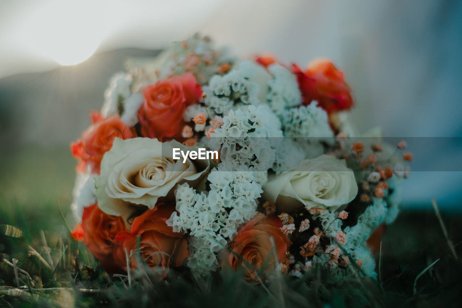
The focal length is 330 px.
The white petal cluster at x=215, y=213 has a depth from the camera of 9.0 in.
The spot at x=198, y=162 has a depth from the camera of 9.6 in.
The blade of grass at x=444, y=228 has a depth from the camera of 10.3 in.
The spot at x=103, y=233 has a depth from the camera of 10.1 in.
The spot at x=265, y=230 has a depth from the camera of 9.2 in.
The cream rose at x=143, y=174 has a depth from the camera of 9.4 in.
